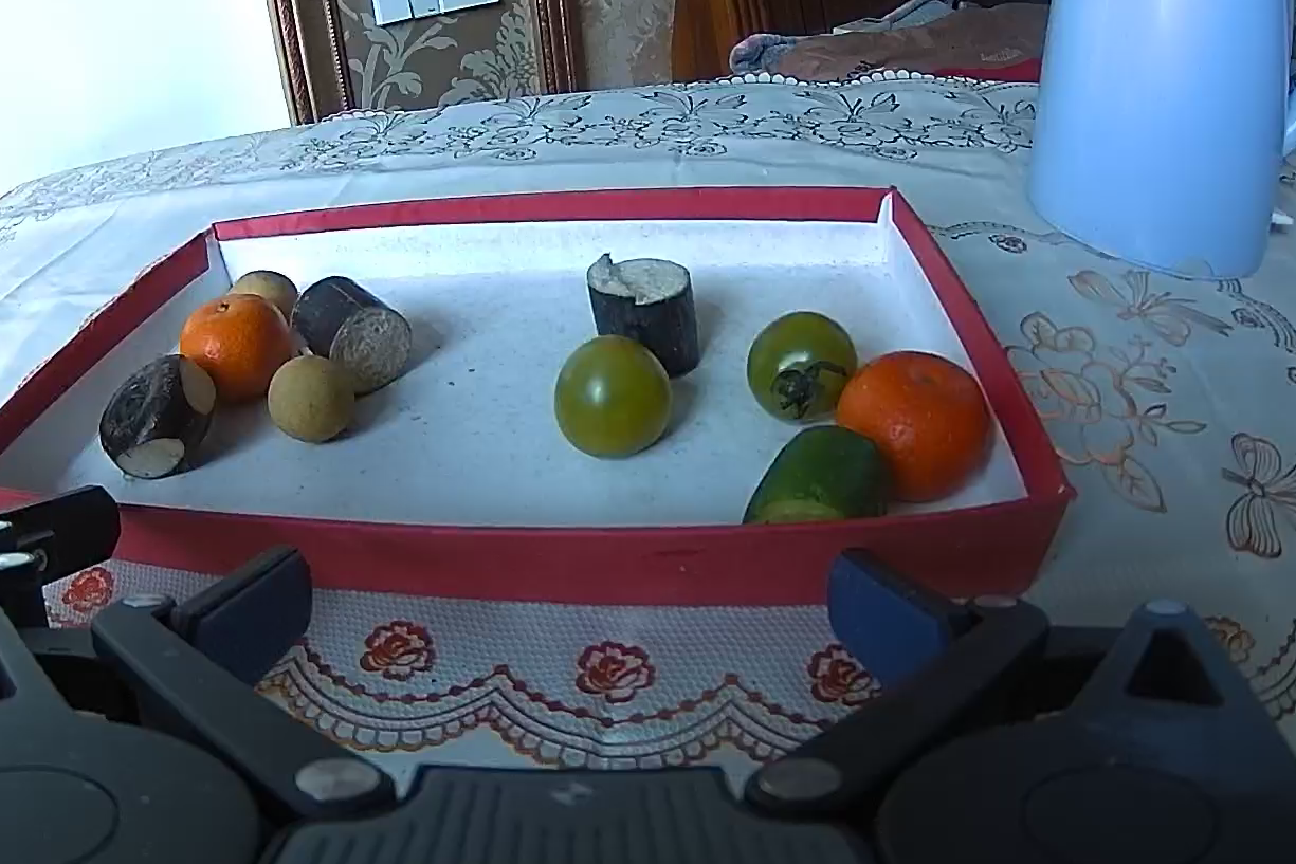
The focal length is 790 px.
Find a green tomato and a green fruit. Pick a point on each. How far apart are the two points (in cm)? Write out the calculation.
Green tomato: pixel (612, 393), depth ~ 21.3 cm
Green fruit: pixel (821, 478), depth ~ 16.6 cm
Offset across the image ~ 4.7 cm
Depth offset = 21.3 - 16.6 = 4.7 cm
Distance = sqrt(offset across the image**2 + depth offset**2) = sqrt(4.7**2 + 4.7**2) = 6.6 cm
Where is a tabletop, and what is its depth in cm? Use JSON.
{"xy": [1175, 430], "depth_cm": 20.2}
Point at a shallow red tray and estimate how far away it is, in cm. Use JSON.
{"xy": [488, 554], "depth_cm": 17.0}
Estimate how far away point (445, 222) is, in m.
0.33
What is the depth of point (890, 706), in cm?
6.5
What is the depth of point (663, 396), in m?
0.22
